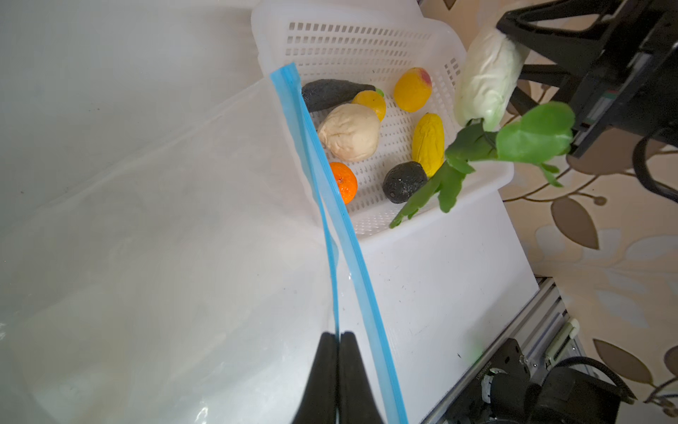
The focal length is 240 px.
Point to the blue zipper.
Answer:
[352,249]

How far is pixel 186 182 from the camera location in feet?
0.884

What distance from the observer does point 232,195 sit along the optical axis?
287 mm

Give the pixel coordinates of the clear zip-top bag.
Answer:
[165,257]

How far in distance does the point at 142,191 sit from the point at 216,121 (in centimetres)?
11.4

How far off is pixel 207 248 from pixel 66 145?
0.160 m

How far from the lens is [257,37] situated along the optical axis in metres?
0.233

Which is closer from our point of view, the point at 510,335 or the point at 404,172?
the point at 404,172

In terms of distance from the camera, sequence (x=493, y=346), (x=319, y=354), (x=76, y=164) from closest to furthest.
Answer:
1. (x=319, y=354)
2. (x=76, y=164)
3. (x=493, y=346)

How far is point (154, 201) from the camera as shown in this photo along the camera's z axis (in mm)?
252

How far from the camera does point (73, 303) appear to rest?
0.209 meters

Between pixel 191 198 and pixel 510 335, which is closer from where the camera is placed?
pixel 191 198

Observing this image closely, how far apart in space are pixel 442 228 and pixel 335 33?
0.331 metres

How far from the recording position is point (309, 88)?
32.3 cm

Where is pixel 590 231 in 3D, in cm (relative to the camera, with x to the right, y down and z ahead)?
(49.7, 3.5, 46.7)

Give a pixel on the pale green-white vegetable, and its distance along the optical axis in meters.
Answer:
[487,73], 0.182 meters

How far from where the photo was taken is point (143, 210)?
0.246 metres

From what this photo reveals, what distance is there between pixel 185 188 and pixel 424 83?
38.4 cm

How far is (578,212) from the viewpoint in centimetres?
47.4

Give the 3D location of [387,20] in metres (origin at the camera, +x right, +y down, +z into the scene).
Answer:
(0.068, -0.248, 0.327)
